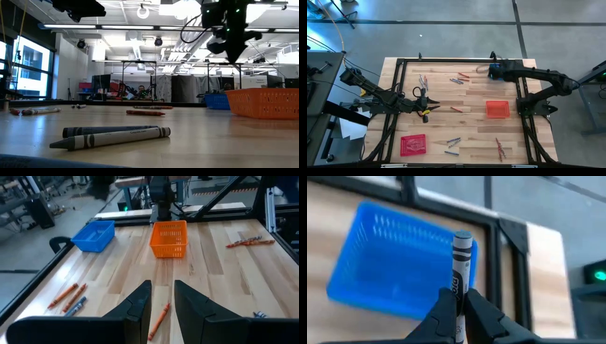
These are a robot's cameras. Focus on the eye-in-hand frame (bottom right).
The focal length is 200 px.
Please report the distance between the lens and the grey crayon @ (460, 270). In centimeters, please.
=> 9
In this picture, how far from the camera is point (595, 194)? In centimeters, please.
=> 228
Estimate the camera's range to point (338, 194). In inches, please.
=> 11
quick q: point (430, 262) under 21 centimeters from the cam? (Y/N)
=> N
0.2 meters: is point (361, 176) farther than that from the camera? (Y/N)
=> Y
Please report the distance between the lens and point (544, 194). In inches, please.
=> 75
